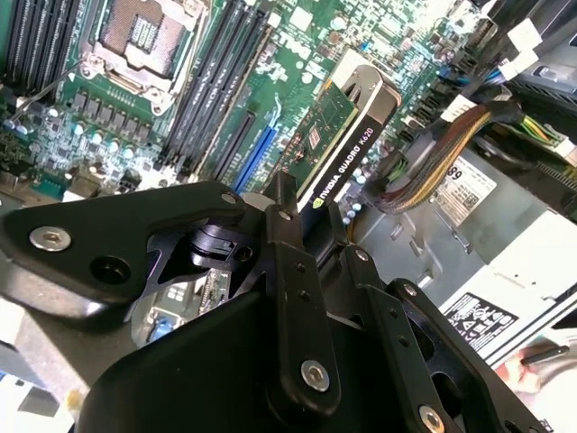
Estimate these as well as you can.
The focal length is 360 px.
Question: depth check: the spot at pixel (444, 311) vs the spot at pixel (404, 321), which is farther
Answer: Looks like the spot at pixel (444, 311).

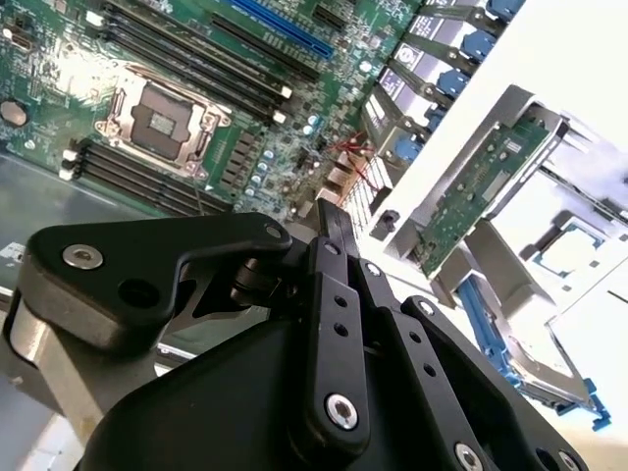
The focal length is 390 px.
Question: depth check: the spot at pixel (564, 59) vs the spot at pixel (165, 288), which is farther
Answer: Looks like the spot at pixel (564, 59).

